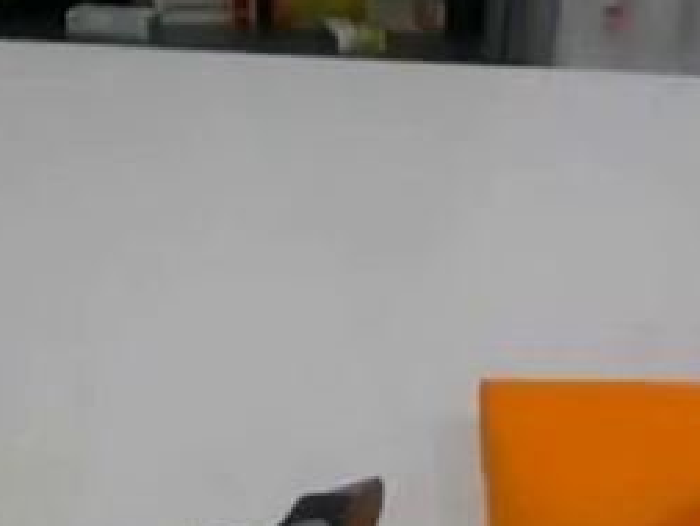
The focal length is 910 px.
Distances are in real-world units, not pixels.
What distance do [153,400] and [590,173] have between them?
268 mm

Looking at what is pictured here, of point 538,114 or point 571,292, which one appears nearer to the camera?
point 571,292

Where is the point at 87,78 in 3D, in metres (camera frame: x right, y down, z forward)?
(-0.150, -0.107, 0.571)

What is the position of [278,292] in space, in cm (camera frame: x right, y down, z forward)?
(-2.8, 1.2, 39.0)

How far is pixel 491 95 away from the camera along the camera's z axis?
577 millimetres

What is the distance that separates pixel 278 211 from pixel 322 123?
0.102m

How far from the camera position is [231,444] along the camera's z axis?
31.4 centimetres

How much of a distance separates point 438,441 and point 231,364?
0.281 ft

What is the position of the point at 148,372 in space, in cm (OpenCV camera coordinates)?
(-7.1, 4.0, 34.7)

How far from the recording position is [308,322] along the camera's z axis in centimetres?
37.1

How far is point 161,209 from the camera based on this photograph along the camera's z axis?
44.5 centimetres

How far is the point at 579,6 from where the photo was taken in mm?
1454

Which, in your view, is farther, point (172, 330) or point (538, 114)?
point (538, 114)

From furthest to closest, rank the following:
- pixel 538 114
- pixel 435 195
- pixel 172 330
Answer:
1. pixel 538 114
2. pixel 435 195
3. pixel 172 330

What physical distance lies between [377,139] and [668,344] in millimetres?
220

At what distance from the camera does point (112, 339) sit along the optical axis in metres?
0.363

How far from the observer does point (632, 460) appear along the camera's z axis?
28.0 cm

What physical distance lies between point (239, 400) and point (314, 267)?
0.292 ft

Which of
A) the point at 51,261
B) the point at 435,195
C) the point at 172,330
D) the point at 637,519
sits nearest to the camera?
the point at 637,519

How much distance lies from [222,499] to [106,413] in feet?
0.195

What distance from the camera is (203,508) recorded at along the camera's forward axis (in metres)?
0.291

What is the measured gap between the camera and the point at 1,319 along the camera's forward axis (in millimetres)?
374
